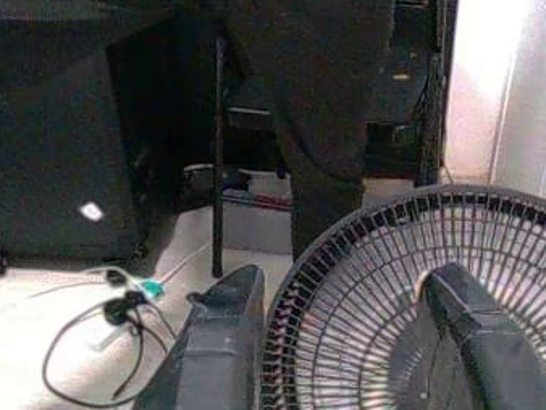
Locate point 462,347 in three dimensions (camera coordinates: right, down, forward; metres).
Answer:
(0.023, 0.017, 0.080)

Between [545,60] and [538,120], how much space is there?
0.332 ft

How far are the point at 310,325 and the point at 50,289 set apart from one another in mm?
911

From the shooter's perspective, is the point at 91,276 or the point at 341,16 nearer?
the point at 341,16

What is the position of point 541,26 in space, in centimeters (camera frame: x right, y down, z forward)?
(46.6, -31.0, 114.1)

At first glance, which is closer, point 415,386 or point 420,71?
point 415,386

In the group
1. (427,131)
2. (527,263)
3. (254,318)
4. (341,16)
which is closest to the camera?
(254,318)

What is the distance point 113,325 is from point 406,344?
2.690 ft

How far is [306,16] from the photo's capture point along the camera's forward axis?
71.9 cm

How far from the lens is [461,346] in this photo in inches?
3.20

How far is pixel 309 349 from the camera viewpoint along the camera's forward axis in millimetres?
578

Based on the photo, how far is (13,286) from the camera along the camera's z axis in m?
1.348

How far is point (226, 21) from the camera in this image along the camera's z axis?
29.37 inches

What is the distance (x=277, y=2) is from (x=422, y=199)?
30.4 centimetres

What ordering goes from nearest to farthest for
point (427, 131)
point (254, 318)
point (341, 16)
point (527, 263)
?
1. point (254, 318)
2. point (527, 263)
3. point (341, 16)
4. point (427, 131)

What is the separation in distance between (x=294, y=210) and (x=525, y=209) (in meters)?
0.499

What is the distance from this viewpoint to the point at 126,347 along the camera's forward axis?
3.970ft

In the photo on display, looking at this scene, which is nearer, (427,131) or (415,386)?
(415,386)

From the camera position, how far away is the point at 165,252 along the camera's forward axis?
143.7cm

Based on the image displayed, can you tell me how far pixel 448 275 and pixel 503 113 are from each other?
4.493 feet

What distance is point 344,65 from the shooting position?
766 mm

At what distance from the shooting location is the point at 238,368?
0.246ft

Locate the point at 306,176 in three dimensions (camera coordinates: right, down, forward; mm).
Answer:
(45, -39, 906)
